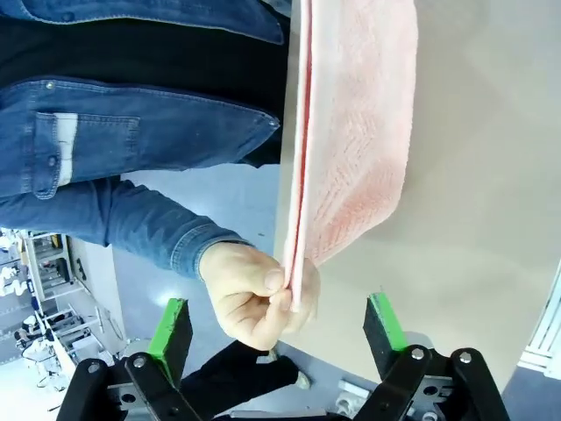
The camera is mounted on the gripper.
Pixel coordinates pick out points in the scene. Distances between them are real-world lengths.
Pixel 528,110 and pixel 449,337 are 444 millimetres apart.
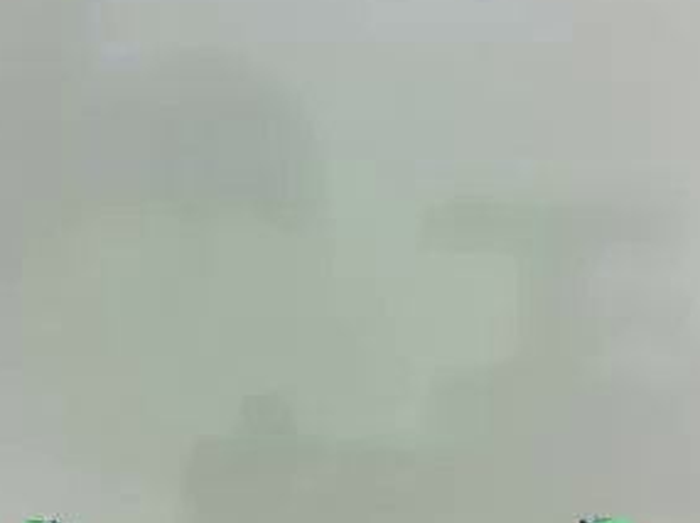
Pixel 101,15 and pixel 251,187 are 73 millimetres apart.
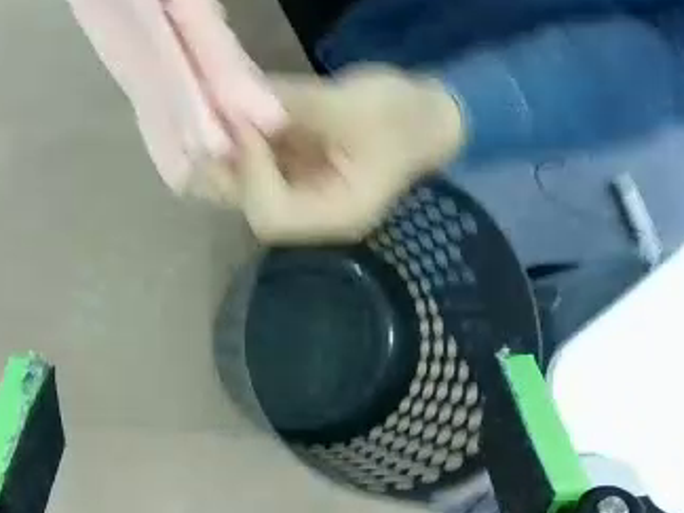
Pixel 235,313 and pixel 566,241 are 1579 millimetres apart.
